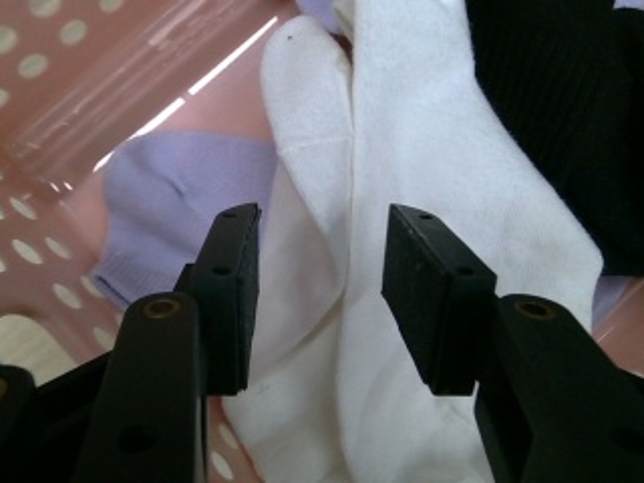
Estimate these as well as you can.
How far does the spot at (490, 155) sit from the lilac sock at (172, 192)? 99 millimetres.
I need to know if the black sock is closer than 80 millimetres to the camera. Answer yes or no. No.
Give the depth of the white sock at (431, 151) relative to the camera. 124 millimetres.
